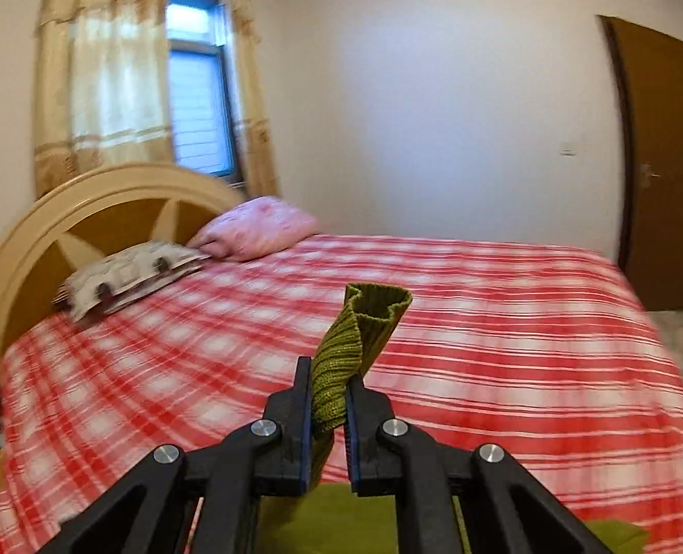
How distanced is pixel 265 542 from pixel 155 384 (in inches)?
17.06

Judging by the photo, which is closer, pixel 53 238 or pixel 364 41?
pixel 53 238

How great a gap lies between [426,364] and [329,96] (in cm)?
217.1

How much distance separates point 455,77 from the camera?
5.605ft

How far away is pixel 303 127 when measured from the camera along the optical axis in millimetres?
2274

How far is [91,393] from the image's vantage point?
50.0 cm

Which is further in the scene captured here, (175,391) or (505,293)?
(505,293)

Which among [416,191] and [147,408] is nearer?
[147,408]

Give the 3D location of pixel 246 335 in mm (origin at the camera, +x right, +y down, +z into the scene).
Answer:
(-226, 140, 728)

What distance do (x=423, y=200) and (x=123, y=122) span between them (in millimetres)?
1905

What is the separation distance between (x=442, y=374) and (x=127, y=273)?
105.3 cm

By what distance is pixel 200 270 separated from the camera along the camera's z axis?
1230 mm

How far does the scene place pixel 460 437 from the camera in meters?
0.387

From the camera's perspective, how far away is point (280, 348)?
66.6 cm

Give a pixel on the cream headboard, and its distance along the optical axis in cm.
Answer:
(79, 217), 98.6 cm

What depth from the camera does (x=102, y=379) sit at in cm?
55.3

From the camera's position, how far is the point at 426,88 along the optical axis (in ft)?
5.964

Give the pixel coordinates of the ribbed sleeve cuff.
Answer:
[361,335]

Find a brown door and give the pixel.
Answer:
[655,160]

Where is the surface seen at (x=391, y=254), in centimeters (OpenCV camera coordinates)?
(19.2, -8.7, 121.2)
